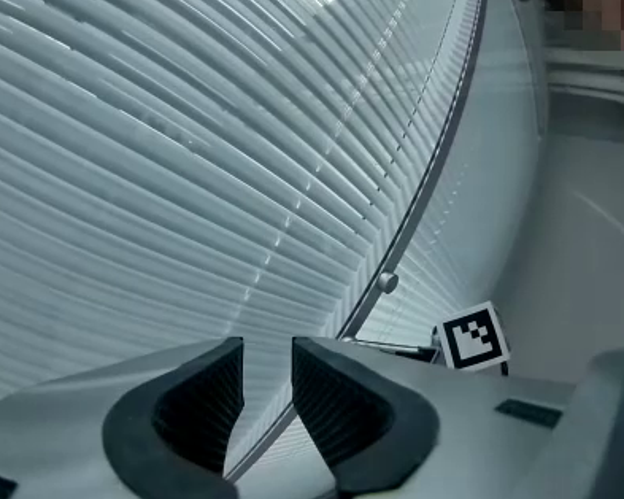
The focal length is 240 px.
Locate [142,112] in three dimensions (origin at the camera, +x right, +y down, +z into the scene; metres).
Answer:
(-0.124, -0.102, 0.132)

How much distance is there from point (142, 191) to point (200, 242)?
0.069 m

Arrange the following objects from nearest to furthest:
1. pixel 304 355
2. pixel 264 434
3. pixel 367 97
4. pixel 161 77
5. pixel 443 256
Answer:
pixel 304 355 < pixel 161 77 < pixel 367 97 < pixel 264 434 < pixel 443 256

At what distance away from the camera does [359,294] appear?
342 millimetres

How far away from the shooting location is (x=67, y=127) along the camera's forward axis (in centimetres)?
10.2

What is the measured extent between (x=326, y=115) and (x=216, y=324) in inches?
10.10

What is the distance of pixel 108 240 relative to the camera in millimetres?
150

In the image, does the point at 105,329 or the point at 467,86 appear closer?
the point at 105,329

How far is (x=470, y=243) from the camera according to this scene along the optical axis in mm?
643

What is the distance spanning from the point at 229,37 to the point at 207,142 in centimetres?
9.5

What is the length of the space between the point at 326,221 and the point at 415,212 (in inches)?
5.94

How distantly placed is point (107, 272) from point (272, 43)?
0.834 ft

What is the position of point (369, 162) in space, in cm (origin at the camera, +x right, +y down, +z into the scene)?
(7.5, -10.8, 29.4)

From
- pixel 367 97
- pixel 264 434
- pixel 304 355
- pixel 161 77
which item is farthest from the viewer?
pixel 264 434

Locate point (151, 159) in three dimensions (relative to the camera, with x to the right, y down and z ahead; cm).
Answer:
(-12.3, -6.9, 15.1)

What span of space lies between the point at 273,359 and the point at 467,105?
0.594m

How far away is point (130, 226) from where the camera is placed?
0.519 ft

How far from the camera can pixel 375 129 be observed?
0.926ft

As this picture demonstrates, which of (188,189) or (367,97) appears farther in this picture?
(367,97)

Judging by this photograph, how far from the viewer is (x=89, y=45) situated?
8.7 cm

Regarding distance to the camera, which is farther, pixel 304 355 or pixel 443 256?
pixel 443 256

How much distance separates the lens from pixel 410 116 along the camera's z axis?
31.4 cm

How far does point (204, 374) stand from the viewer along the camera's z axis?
69 mm
